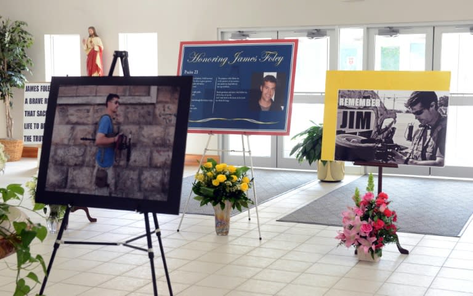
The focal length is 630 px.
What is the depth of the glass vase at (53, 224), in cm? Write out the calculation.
Edges: (52, 214), (52, 233)
Physical size: about 16.7 cm
Size in pixels = 233 - 214 = 19 px
Distance = focal length * physical size / size in pixels = 630 * 16.7 / 19 = 553.7 cm
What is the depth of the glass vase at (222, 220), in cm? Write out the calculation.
Edges: (226, 200), (226, 235)
Physical size: about 30.5 cm
Size in pixels = 235 - 200 = 35 px
Distance = focal length * physical size / size in pixels = 630 * 30.5 / 35 = 549.0 cm
